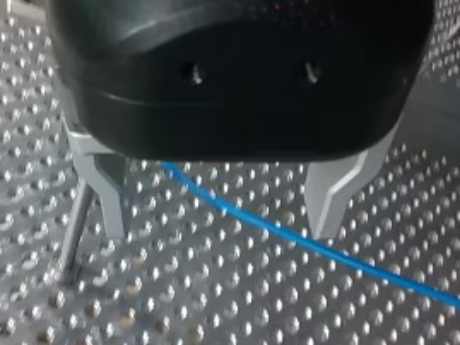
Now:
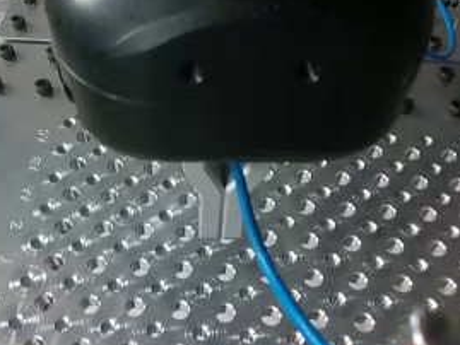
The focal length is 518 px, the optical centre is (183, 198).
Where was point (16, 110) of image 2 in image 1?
out of view
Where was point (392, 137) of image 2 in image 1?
hidden
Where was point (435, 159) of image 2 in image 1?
hidden
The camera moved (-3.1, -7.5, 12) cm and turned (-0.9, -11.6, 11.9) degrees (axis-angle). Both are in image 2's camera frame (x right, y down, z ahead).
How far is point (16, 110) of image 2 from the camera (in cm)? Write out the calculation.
Match in image 1: out of view, so can't triangulate
Depth: about 30.1 cm
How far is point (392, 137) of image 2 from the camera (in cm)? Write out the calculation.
Match in image 1: hidden, so can't triangulate
Depth: about 29.2 cm
